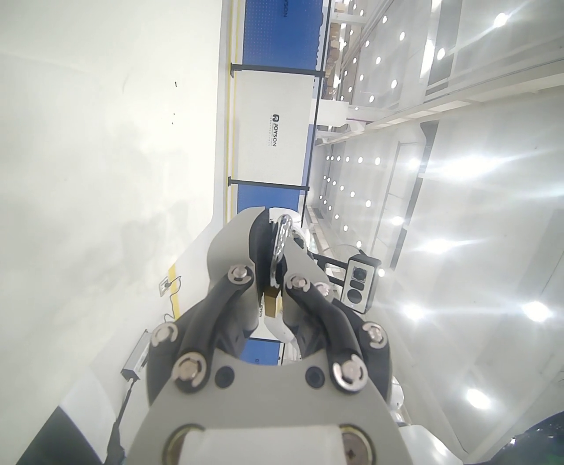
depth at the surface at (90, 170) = 0.7 ft
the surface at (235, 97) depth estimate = 8.7 ft
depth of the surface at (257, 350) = 13.4 ft
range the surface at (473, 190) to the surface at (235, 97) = 15.1 ft
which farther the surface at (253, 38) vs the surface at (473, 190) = the surface at (473, 190)
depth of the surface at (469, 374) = 11.9 ft
